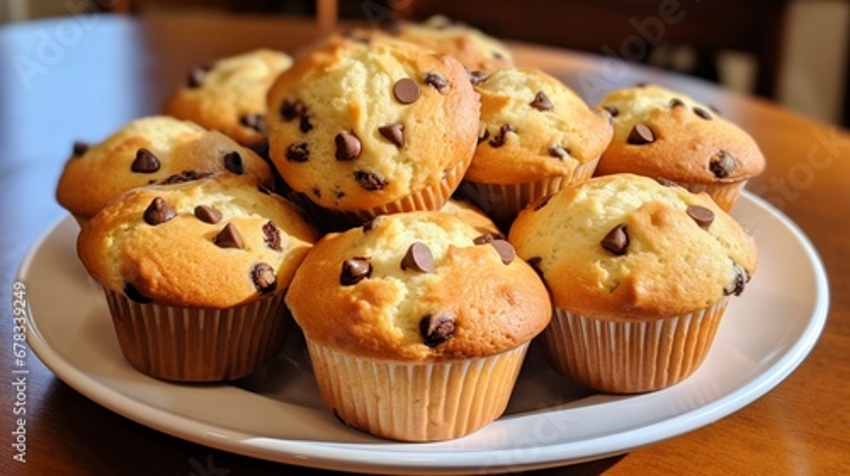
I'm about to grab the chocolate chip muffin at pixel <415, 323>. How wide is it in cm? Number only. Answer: 7.2
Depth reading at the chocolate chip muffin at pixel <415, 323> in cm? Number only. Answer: 43.4
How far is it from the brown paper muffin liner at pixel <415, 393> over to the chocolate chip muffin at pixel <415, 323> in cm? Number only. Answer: 2.1
